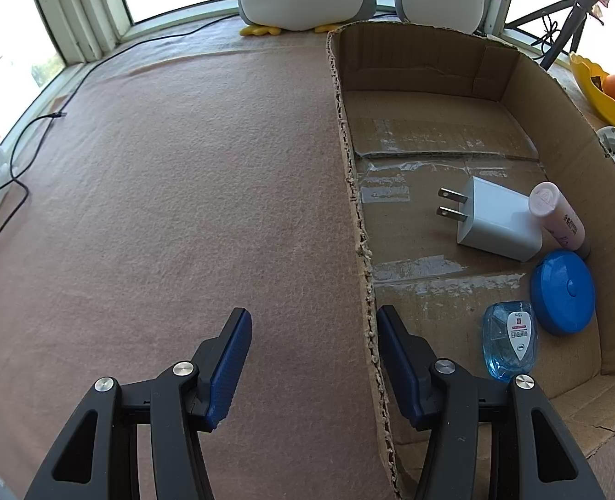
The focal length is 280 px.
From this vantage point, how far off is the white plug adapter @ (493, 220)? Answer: The depth is 4.7 in.
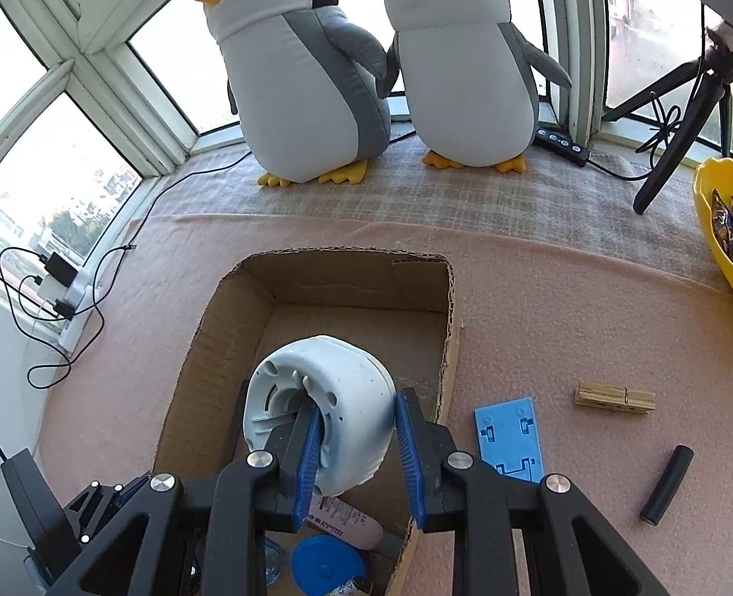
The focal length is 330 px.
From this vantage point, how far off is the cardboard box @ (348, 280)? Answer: The depth is 9.0 in.
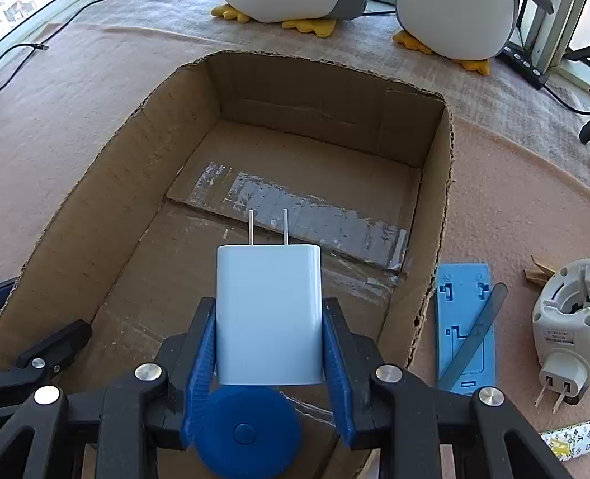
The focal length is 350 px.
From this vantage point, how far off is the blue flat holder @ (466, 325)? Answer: The depth is 6.8 in.
